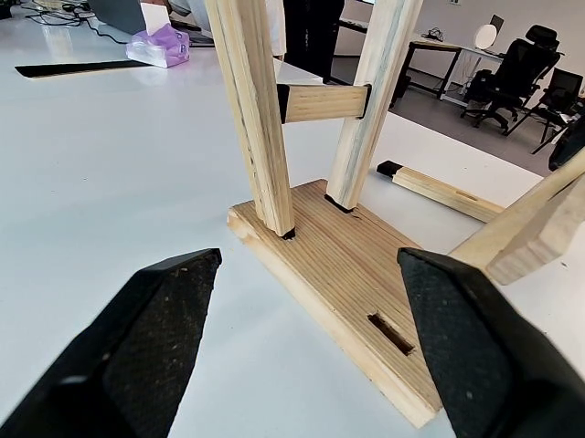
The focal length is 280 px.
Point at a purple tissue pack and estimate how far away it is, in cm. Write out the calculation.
Position in the image: (163, 49)
Opposite edges: (157, 31), (157, 66)
Apparent size = 66 − 31 = 35 px
Real size ≈ 7.3 cm
Depth = focal length × real size ÷ apparent size = 280 × 7.3 ÷ 35 = 58.4 cm
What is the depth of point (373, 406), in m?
0.17
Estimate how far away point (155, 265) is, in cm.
7.7
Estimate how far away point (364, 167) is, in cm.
26.2
